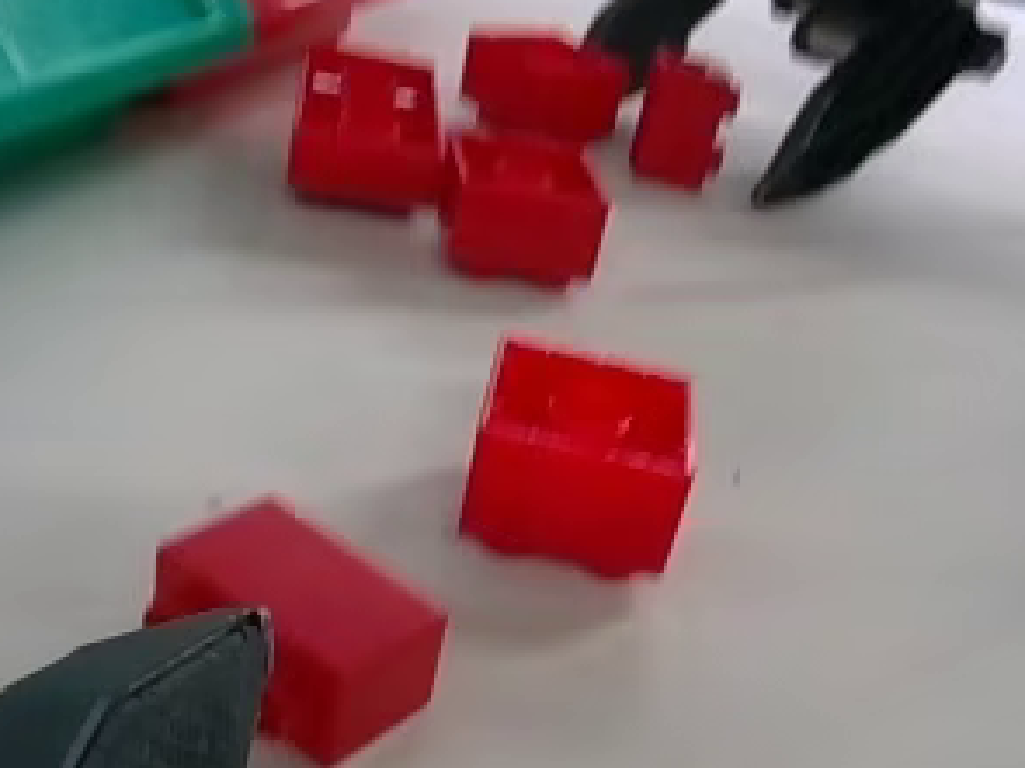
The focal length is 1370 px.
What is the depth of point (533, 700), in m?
0.186
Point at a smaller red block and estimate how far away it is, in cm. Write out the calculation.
Location: (370, 123)
Endpoints: (295, 119), (442, 143)
Apparent size = sqrt((442 - 295)^2 + (143 - 119)^2) = 149 px
Actual size: about 3.3 cm
Depth = focal length * actual size / apparent size = 1370 * 3.3 / 149 = 30.3 cm
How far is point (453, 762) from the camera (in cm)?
17.2
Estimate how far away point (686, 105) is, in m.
0.352
